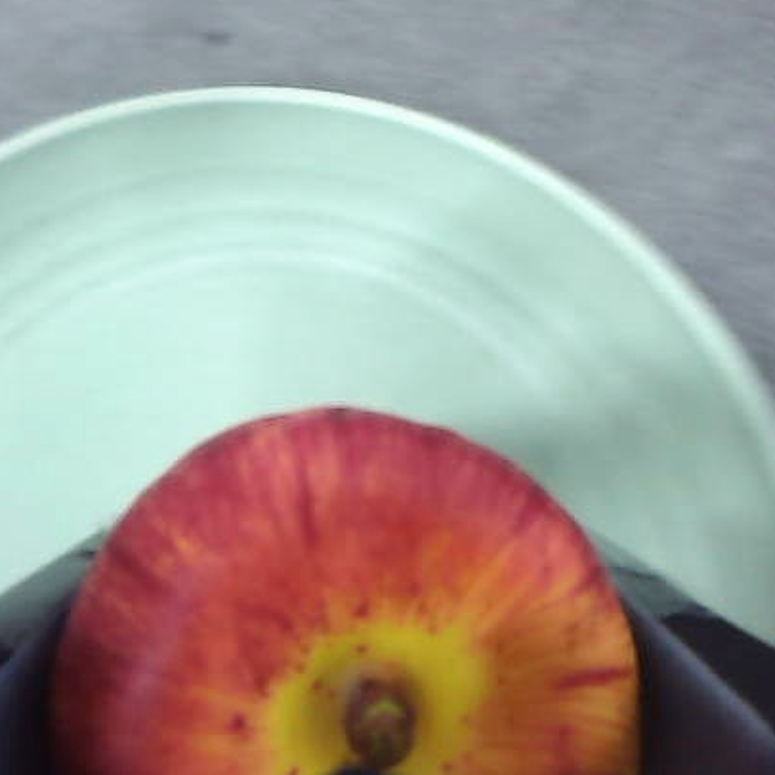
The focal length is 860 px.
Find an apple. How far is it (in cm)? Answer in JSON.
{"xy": [344, 588], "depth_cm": 9.6}
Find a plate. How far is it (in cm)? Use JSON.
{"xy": [159, 270], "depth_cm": 19.1}
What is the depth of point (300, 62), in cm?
20.3
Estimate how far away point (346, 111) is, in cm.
17.2
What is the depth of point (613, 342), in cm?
16.8
